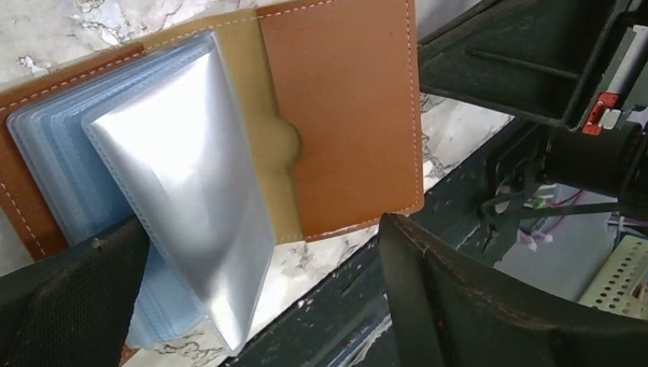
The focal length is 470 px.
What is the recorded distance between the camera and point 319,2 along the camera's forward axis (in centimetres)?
16.3

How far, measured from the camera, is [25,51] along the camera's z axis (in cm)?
12.2

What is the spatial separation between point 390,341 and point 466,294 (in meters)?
0.254

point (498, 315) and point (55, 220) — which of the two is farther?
point (55, 220)

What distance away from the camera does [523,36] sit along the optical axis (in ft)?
0.701

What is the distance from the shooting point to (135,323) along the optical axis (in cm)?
15.4

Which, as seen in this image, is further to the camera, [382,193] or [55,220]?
[382,193]

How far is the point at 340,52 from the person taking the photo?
172mm

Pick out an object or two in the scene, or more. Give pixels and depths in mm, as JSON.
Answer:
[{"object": "plastic sleeves", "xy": [192, 169], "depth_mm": 140}, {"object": "card holder", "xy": [347, 104], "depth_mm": 182}]

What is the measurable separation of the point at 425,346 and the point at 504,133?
293 mm

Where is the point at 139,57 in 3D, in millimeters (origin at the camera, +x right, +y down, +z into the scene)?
(-59, -40, 143)

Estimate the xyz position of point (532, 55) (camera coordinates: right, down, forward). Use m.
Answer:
(0.094, -0.058, 0.217)

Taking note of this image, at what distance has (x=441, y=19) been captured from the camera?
10.43 inches

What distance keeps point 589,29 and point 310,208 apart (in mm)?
142

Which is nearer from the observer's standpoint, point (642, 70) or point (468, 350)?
point (468, 350)

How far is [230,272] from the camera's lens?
159mm

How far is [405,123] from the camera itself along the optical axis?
191 mm
